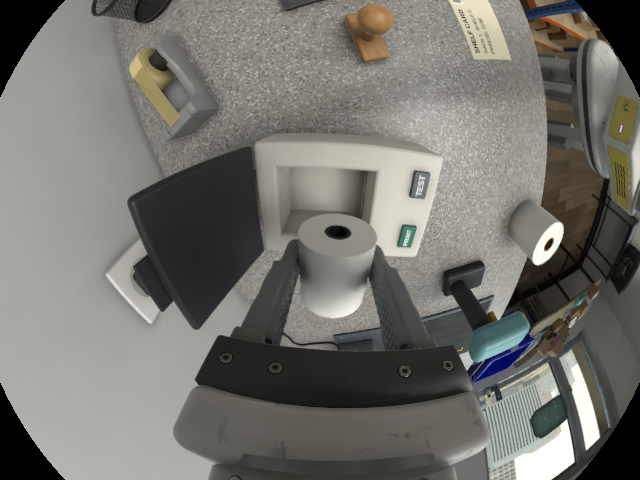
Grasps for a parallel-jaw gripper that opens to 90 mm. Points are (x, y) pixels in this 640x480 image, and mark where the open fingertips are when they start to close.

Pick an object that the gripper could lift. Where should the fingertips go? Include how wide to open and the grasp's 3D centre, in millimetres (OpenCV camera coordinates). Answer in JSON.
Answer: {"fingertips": [[163, 123], [208, 76]], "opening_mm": 84, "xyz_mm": [-155, -159, 168]}

